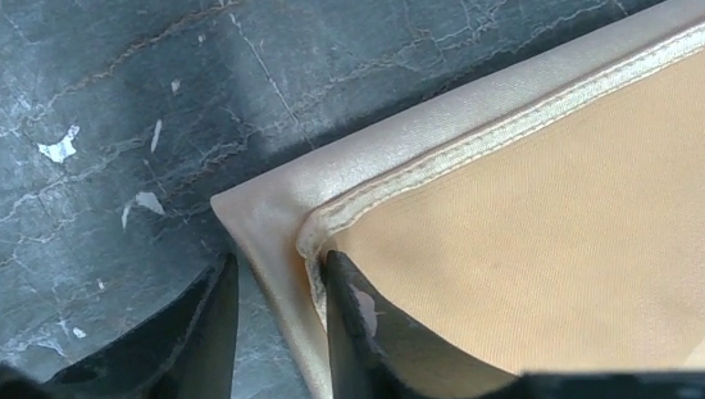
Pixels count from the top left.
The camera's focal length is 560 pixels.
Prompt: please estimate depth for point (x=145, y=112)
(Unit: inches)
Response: Approximately 5.0 in

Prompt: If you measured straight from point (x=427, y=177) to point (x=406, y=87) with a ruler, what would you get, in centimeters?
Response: Approximately 2.4 cm

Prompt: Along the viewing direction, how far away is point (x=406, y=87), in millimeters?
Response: Approximately 147 mm

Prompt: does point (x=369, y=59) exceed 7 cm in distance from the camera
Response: Yes

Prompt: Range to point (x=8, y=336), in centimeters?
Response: Approximately 13.6 cm

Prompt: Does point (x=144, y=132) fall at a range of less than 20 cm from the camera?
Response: Yes

